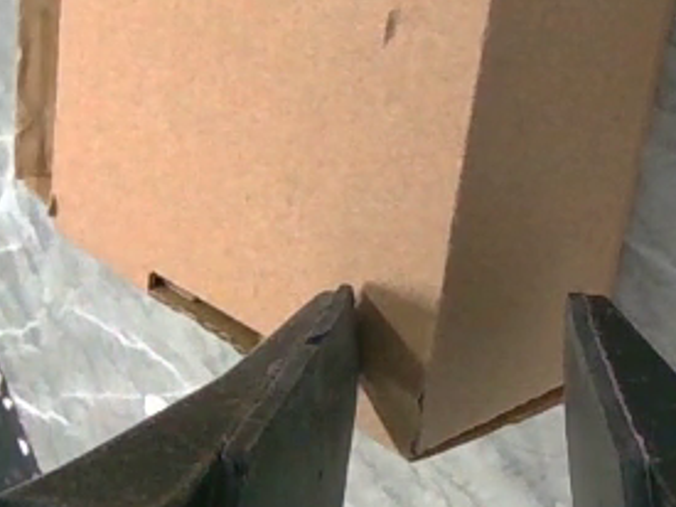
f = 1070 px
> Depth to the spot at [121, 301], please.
292 mm
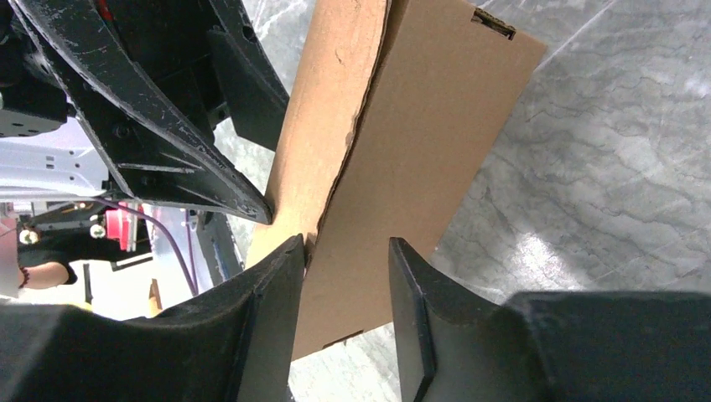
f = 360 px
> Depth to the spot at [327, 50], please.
131 mm
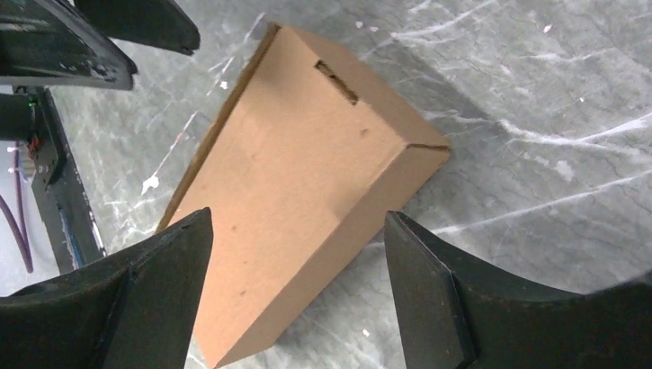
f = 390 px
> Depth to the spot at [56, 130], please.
485 mm
